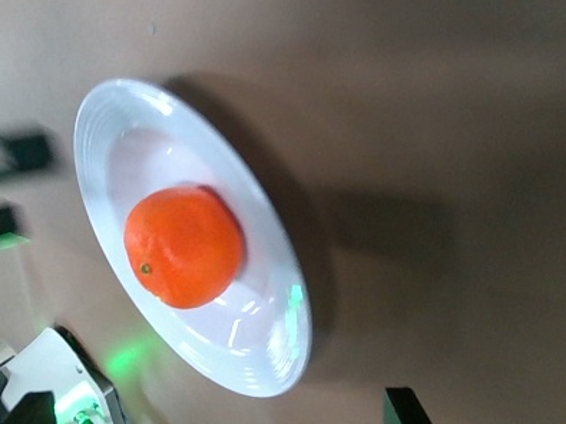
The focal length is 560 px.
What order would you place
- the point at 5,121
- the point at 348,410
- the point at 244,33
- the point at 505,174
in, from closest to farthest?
the point at 505,174
the point at 244,33
the point at 348,410
the point at 5,121

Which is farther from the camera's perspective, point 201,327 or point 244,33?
point 201,327

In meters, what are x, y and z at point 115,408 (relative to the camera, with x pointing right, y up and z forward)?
(-0.225, -0.264, 0.740)

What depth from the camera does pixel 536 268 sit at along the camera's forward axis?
0.219 metres

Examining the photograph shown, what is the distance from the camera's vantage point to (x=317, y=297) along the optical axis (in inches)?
12.85

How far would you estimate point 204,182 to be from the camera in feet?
1.098

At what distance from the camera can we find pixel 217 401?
0.500 meters

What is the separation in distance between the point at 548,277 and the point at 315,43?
134 mm

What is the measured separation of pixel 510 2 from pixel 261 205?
13.7cm

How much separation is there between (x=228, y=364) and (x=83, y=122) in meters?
0.189

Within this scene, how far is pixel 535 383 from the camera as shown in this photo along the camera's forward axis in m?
0.244

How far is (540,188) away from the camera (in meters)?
0.203

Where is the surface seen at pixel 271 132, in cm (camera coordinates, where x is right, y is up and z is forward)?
(-0.6, 4.2, 28.9)

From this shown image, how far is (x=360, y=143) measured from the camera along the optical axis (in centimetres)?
25.1

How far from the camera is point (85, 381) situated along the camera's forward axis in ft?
2.406

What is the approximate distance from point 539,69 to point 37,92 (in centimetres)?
41.8

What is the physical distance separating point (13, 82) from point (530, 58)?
464 mm

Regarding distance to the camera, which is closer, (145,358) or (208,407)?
(208,407)

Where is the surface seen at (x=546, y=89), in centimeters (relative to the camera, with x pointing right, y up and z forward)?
(8.7, 4.1, 18.6)

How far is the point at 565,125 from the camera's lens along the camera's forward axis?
0.614ft

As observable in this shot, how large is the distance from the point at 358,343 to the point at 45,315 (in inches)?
25.67

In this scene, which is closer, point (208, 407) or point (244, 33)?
point (244, 33)

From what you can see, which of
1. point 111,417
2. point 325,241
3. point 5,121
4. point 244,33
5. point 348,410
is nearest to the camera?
point 244,33
